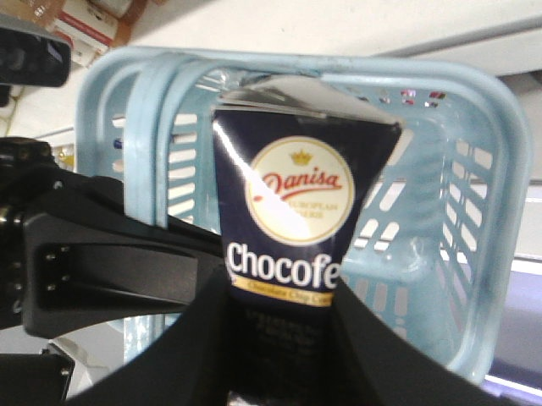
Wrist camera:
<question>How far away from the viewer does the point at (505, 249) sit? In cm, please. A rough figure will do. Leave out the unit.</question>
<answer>18</answer>
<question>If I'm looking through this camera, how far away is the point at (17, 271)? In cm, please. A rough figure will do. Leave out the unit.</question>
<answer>15</answer>
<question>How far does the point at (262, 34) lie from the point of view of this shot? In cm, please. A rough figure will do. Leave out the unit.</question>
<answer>45</answer>
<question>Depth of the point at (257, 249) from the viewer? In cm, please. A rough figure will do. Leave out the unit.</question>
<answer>9</answer>
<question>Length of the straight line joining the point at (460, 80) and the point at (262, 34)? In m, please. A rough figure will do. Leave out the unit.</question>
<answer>0.31</answer>
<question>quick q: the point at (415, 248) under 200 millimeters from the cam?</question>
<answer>no</answer>
